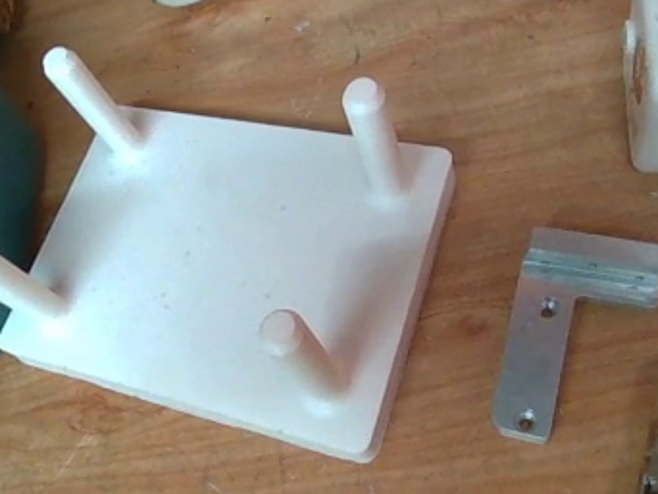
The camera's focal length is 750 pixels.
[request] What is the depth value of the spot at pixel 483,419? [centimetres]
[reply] Roughly 25.6 cm.
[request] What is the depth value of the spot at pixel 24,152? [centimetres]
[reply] Roughly 32.6 cm.
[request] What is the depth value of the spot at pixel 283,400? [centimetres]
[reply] Roughly 25.9 cm.
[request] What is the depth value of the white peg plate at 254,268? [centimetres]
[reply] Roughly 28.5 cm.
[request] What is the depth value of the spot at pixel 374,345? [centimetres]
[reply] Roughly 26.0 cm.
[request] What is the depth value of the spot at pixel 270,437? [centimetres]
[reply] Roughly 27.0 cm.
